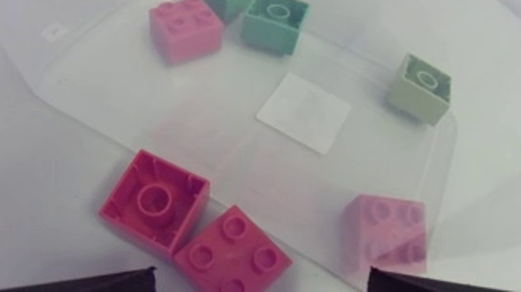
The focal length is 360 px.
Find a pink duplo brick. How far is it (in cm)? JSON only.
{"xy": [229, 261], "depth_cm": 12.7}
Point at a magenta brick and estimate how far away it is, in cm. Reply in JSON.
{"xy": [157, 202], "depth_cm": 13.8}
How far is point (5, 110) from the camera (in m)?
0.158
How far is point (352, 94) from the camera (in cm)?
19.7
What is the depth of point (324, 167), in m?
0.172
